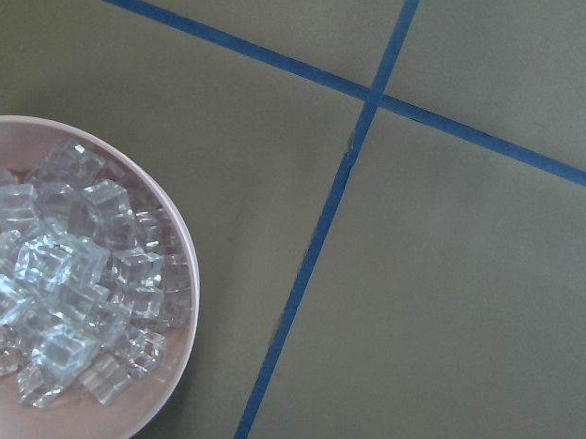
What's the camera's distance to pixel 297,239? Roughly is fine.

13 inches

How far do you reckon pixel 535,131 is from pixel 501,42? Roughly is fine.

3 inches

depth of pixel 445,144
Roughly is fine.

13 inches

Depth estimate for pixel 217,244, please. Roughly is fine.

13 inches

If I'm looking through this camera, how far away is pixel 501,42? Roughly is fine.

12 inches

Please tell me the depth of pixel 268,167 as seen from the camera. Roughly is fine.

13 inches

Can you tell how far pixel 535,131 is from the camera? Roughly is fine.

13 inches

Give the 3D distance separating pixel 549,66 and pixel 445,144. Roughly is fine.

4 inches

